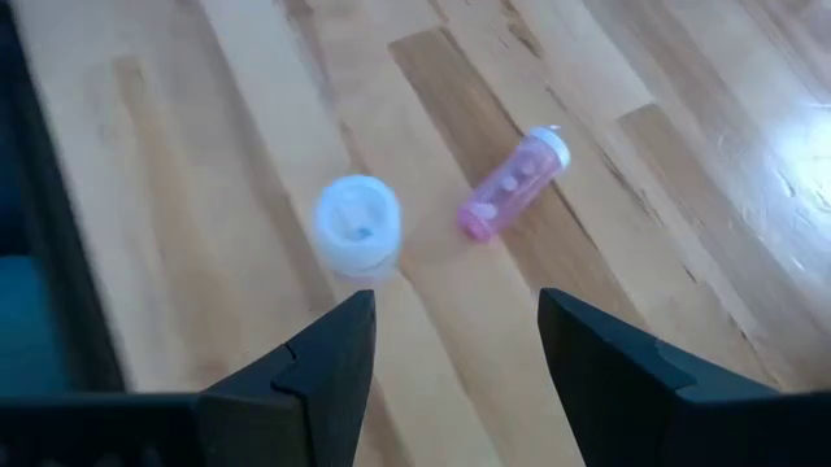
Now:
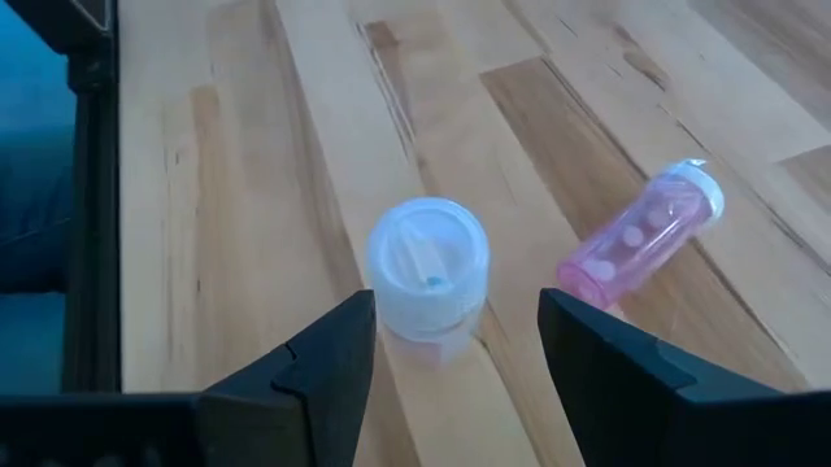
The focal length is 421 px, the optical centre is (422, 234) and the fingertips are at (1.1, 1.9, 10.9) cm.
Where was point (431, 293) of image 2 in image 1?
[362, 244]
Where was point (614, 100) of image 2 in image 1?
[499, 67]
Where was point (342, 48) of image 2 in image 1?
[260, 15]
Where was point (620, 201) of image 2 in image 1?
[500, 154]
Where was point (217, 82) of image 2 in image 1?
[136, 52]
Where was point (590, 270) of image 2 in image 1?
[478, 211]
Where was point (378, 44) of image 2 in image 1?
[294, 12]
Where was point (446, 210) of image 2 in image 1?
[369, 186]
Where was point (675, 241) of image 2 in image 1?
[538, 185]
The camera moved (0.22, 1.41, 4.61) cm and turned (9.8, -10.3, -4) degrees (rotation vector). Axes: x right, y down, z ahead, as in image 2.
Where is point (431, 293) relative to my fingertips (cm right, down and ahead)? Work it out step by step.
Match in image 1: (362, 244)
Lens distortion: small
With the camera's turn undone = (362, 244) rotated by (-9.8, 10.3, 4) degrees = (435, 315)
Disparity in y = 315 - 293 = 22 px
Pixels from centre = 315 - 234 = 81 px
Depth = (focal length * move down - pixels from centre * move ahead) / disparity = (421 * 1.41 - 81 * 4.61) / 22 = (593.61 - 373.41) / 22 = 220.2 / 22 = 10.0 cm
Right of the camera = (x - centre x) * depth / focal length = (431 - 422) * 10.0 / 421 = 0.2 cm
Down from the camera = (y - centre y) * depth / focal length = (293 - 234) * 10.0 / 421 = 1.4 cm
Offset = (right, down, depth) - fingertips = (0.2, 1.4, 10.0) - (1.1, 1.9, 10.9) = (-0.9, -0.5, -0.9) cm
Would the fingertips close on that exact spot? yes
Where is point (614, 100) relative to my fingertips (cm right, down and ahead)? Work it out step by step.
Match in image 1: (499, 67)
Lens distortion: small
With the camera's turn undone = (499, 67) rotated by (-9.8, 10.3, 4) degrees = (584, 148)
Disparity in y = 148 - 100 = 48 px
Pixels from centre = 148 - 234 = -86 px
Depth = (focal length * move down - pixels from centre * move ahead) / disparity = (421 * 1.41 - (-86) * 4.61) / 48 = (593.61 - (-396.46)) / 48 = 990.07 / 48 = 20.6 cm
Right of the camera = (x - centre x) * depth / focal length = (614 - 422) * 20.6 / 421 = 9.4 cm
Down from the camera = (y - centre y) * depth / focal length = (100 - 234) * 20.6 / 421 = -6.6 cm
Offset = (right, down, depth) - fingertips = (9.4, -6.6, 20.6) - (1.1, 1.9, 10.9) = (8.3, -8.5, 9.7) cm
Would the fingertips close on that exact spot? no
